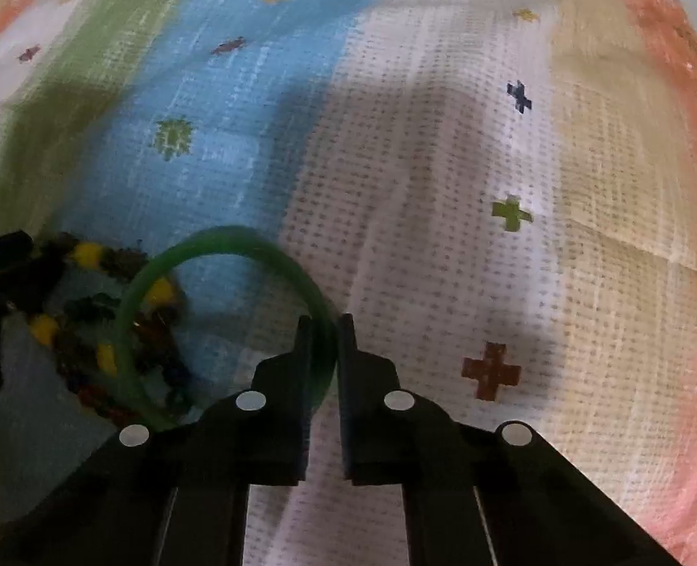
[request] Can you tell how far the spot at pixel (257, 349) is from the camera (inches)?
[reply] Its depth is about 4.8 in.
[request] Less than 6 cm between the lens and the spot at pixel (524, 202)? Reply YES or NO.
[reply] NO
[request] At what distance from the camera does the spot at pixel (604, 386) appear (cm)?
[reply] The camera is 11.5 cm from the spot at pixel (604, 386).
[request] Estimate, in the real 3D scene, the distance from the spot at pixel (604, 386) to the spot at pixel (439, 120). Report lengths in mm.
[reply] I'd say 122 mm.
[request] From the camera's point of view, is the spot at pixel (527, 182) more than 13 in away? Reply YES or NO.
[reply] NO
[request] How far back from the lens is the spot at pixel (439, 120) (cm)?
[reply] Around 13.3 cm.
